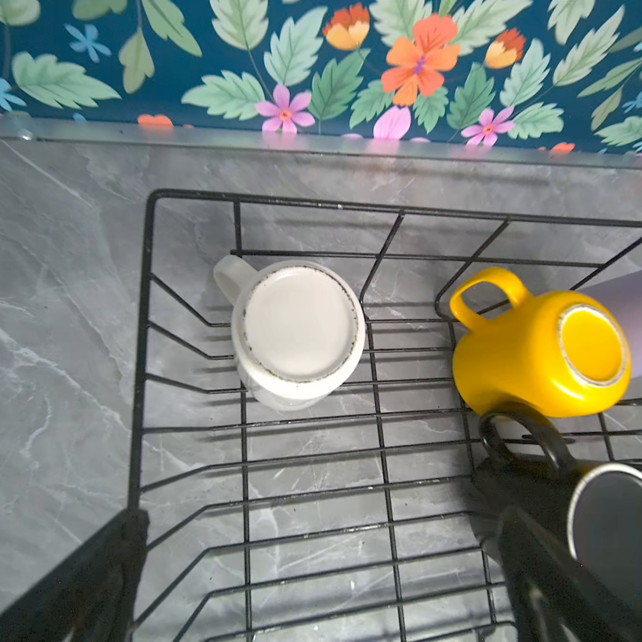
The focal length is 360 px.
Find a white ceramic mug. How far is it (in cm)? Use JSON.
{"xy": [299, 328], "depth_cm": 21.4}
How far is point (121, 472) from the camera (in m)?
0.27
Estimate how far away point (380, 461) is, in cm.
30.9
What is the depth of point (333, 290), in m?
0.22
